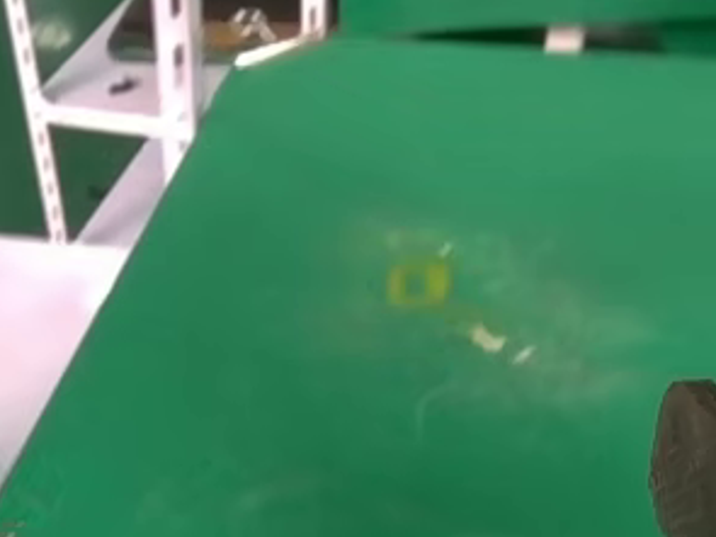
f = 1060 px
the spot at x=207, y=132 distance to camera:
706 mm
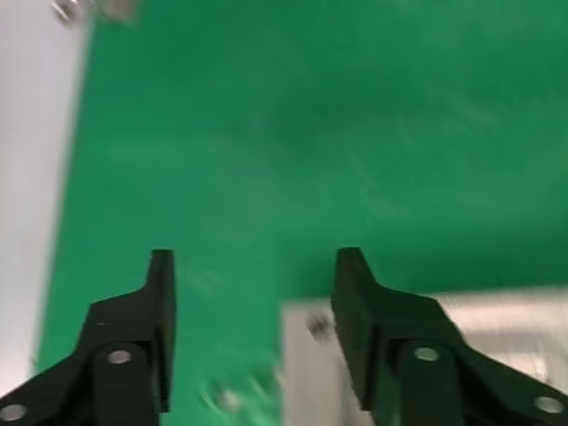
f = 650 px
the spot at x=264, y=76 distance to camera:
305 mm
